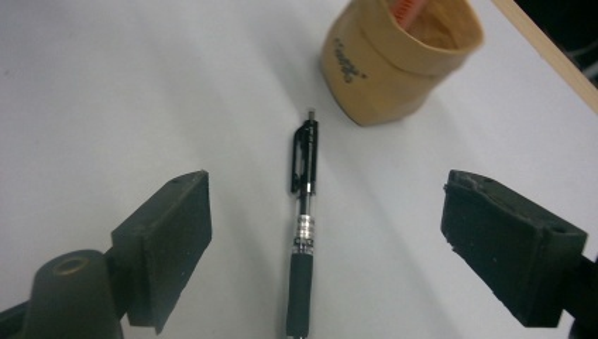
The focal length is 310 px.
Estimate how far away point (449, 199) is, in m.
0.094
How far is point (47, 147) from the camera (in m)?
0.158
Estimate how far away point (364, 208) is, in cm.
19.0
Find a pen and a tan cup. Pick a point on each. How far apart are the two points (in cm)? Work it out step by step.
Pen: pixel (306, 134), depth ≈ 19.3 cm
Tan cup: pixel (387, 64), depth ≈ 17.0 cm
Gap across the image ≈ 5.8 cm
Depth gap = 19.3 − 17.0 = 2.3 cm
Straight-line distance = √(gap across the image² + depth gap²) = √(5.8² + 2.3²) = 6.2 cm
